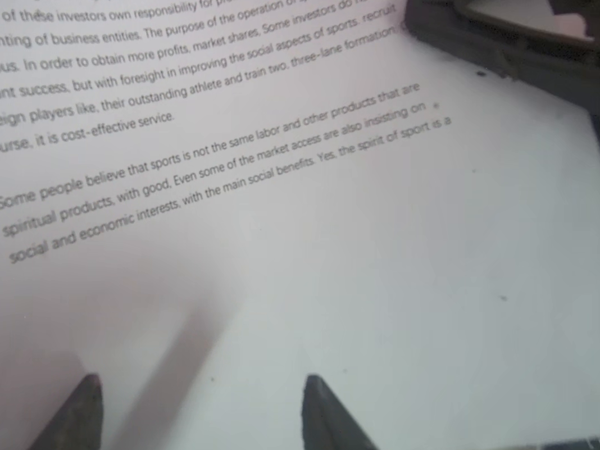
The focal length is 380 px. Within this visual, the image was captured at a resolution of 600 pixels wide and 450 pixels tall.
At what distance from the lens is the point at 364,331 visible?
13.3 centimetres

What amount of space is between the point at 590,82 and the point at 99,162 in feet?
0.435

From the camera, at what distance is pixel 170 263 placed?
0.348ft

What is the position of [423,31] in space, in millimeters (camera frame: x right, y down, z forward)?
(40, -61, 135)

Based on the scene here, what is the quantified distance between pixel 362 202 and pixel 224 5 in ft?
0.258

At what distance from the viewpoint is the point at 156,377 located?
0.331 feet

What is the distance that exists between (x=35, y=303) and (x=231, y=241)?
0.057 m

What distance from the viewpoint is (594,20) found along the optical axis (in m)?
0.149

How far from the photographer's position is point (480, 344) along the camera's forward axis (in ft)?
0.458

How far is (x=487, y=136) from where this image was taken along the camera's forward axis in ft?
0.453

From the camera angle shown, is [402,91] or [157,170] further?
[402,91]

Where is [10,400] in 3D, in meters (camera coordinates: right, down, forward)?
(-0.065, 0.038, 0.077)

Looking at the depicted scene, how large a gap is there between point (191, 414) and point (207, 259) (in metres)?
0.040

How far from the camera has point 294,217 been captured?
0.411 ft

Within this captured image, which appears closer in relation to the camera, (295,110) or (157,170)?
(157,170)

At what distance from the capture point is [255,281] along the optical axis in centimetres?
12.1

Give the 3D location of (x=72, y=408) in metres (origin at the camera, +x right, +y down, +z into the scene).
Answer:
(-0.048, 0.037, 0.075)

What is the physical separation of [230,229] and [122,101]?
0.049 meters

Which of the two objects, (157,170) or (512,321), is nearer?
(157,170)

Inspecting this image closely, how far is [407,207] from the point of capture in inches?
5.33

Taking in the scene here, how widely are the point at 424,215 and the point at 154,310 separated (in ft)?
0.293
